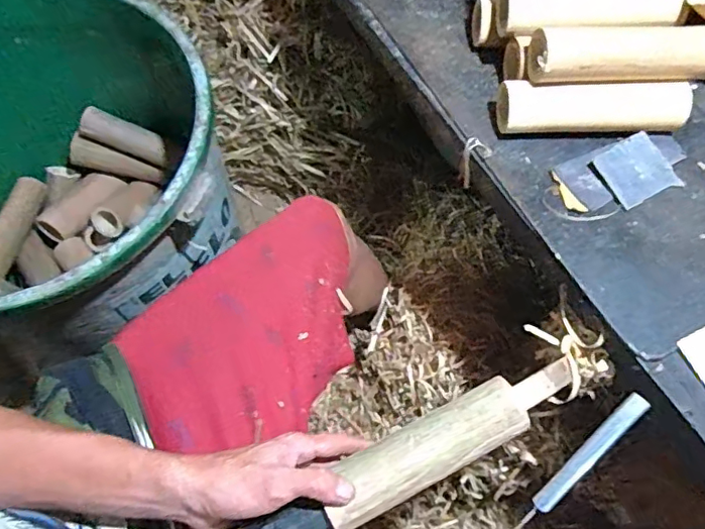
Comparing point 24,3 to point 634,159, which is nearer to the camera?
point 634,159

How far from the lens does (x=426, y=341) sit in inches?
32.88

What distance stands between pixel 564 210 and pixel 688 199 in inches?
4.86

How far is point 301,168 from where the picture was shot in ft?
3.516

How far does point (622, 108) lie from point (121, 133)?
0.757 meters

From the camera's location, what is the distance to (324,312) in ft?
1.956

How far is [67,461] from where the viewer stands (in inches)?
16.42

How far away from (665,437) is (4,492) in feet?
2.359

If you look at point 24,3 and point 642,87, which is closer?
point 642,87

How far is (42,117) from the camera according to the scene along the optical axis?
917 mm

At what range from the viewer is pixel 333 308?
0.608 meters

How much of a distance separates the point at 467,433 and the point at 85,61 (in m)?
0.790

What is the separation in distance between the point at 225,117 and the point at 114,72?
240 millimetres

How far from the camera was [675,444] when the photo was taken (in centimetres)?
71.3

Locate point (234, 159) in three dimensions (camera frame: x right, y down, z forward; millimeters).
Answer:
(-238, -214, 1162)

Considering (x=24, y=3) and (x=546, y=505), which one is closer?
(x=546, y=505)

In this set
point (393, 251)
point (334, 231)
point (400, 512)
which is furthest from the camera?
point (393, 251)

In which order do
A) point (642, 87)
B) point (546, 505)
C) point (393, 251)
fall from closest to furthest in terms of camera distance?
point (546, 505), point (642, 87), point (393, 251)

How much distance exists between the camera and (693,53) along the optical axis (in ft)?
1.663

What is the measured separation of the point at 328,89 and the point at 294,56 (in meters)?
0.084

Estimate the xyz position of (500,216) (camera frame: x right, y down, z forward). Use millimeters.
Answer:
(269, -87, 1008)

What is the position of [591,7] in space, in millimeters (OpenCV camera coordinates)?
(237, -254, 545)

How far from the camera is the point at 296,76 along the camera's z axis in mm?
1046
